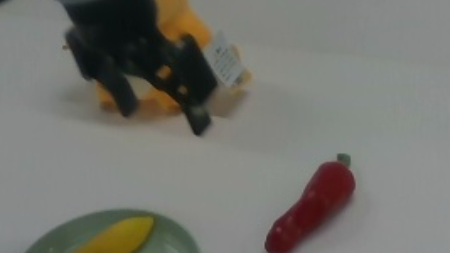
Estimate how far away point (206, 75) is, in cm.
87.7
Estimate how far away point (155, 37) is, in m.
0.872
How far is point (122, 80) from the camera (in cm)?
96.6
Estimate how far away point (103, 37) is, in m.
0.856
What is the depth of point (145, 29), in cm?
86.2
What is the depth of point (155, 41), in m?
0.875
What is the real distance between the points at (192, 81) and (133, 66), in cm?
5.6
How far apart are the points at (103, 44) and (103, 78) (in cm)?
9.3
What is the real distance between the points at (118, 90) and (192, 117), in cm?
9.3
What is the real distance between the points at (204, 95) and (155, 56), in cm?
5.3
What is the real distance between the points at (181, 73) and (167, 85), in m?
0.029
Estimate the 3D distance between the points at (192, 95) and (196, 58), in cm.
3.2
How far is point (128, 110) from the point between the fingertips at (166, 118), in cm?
4.3
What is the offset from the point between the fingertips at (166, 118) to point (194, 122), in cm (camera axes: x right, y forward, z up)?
2.6, -4.5, -0.2
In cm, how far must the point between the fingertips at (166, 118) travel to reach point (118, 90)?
5.3
